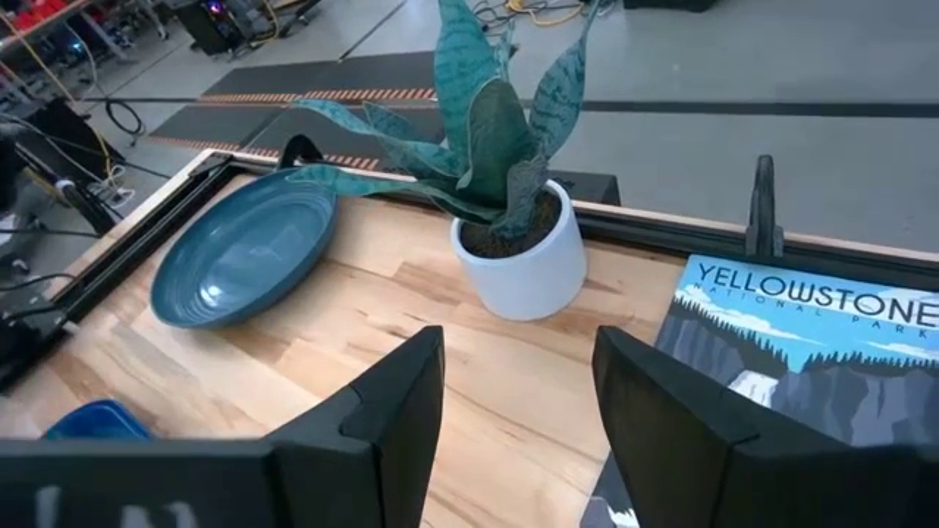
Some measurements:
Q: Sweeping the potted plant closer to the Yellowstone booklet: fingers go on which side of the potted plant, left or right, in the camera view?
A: left
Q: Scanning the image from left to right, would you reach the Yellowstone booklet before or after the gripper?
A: after
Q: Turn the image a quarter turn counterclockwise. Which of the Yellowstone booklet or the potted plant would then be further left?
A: the potted plant
